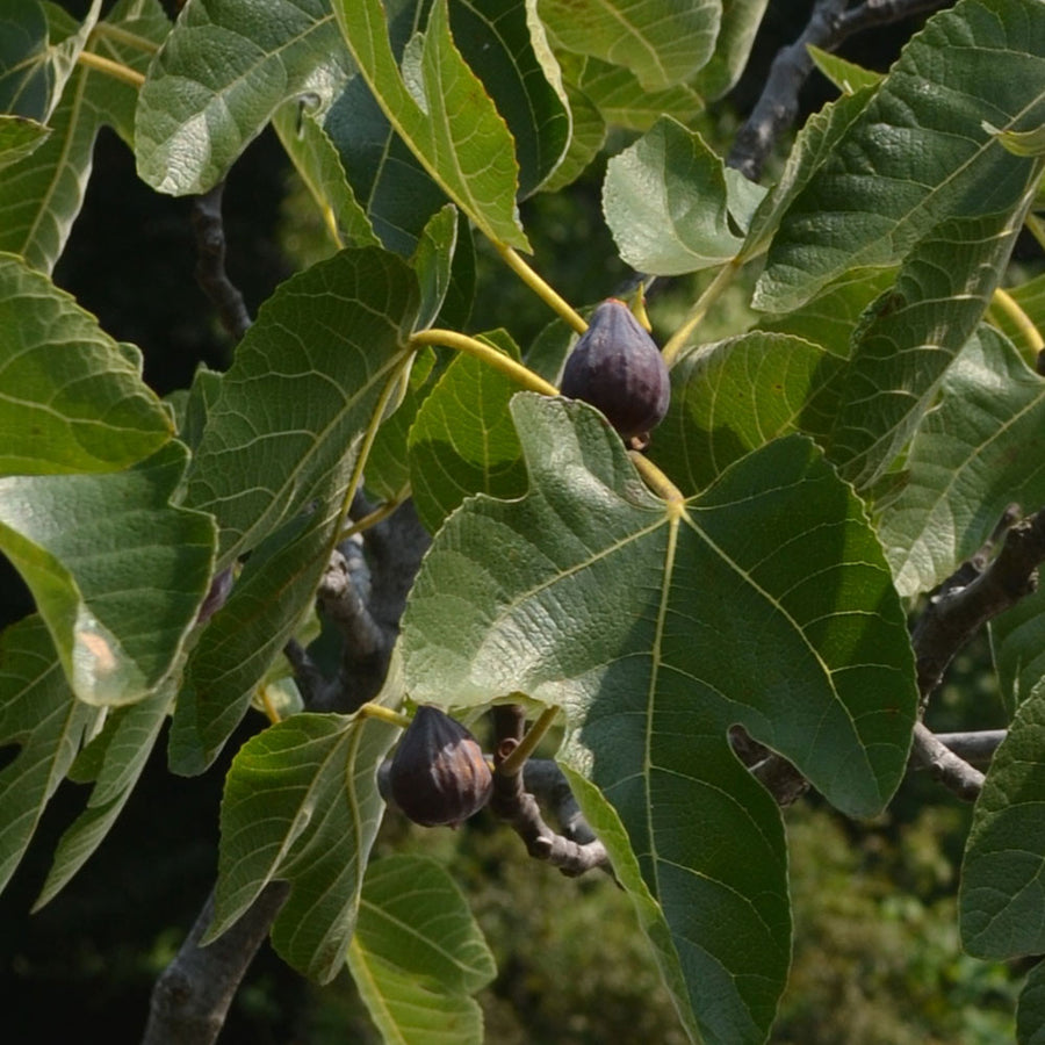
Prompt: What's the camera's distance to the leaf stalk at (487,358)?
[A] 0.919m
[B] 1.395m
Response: [A] 0.919m

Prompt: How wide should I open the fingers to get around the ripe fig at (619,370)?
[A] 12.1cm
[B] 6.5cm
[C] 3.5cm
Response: [C] 3.5cm

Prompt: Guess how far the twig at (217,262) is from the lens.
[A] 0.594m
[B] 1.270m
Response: [B] 1.270m

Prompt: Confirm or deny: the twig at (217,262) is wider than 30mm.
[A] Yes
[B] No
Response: [B] No

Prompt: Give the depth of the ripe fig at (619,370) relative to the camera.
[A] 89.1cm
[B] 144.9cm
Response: [A] 89.1cm

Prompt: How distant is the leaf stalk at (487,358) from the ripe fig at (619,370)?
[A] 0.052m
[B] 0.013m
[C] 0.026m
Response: [A] 0.052m

